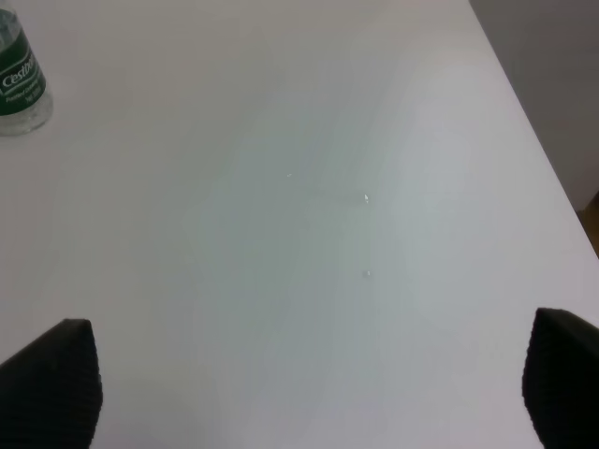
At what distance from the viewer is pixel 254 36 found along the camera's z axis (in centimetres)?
50.1

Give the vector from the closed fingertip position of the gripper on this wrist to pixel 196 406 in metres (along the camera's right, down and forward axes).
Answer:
(-0.057, 0.065, 0.179)

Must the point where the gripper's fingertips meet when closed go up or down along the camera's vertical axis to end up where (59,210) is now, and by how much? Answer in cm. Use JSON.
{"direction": "up", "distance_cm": 3.9}

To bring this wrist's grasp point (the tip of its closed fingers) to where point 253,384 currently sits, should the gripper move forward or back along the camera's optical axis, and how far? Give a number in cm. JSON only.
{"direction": "forward", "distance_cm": 18.9}

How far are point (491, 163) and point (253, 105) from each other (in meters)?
0.189

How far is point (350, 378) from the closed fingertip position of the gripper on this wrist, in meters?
0.207

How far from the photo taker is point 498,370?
0.333 metres

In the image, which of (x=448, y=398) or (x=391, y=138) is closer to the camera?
(x=448, y=398)

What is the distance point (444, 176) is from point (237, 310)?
19.0cm

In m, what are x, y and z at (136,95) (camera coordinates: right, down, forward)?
(-0.126, -0.099, 0.437)

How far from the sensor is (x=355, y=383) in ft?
1.039

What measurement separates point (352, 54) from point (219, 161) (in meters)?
0.174

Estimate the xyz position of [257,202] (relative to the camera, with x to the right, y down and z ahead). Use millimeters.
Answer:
(-30, -16, 386)

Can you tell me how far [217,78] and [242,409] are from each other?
0.886 ft

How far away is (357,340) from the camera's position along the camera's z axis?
33.3 centimetres

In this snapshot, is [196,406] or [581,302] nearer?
[196,406]

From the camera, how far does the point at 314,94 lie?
462 mm

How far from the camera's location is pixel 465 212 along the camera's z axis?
0.404 m

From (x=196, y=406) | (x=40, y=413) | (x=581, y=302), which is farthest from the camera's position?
(x=581, y=302)

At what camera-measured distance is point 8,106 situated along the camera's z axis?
37.3 cm

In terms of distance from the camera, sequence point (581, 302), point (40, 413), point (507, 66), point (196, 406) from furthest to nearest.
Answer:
point (507, 66), point (581, 302), point (196, 406), point (40, 413)

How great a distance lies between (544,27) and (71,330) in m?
0.745

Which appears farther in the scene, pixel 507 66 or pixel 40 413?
pixel 507 66

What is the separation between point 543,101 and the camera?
2.693 feet

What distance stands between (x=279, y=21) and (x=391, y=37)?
0.338 ft

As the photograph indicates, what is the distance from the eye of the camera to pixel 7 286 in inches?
12.88

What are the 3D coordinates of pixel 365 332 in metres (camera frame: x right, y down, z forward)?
(0.038, 0.063, 0.337)
